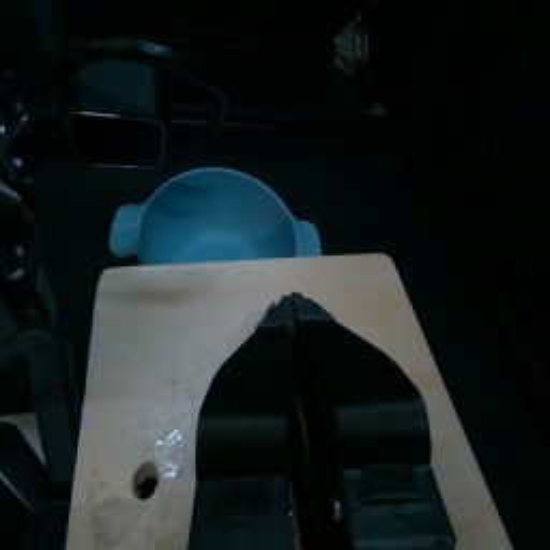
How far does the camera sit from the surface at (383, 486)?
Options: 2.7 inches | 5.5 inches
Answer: 2.7 inches
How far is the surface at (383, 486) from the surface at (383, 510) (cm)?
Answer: 0.4 centimeters
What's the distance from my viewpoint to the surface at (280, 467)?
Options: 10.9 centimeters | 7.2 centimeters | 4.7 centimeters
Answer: 7.2 centimeters
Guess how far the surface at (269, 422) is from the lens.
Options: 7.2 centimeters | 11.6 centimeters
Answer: 7.2 centimeters
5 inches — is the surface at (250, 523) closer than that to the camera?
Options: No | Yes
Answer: Yes
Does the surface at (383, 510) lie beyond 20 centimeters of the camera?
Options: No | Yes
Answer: No
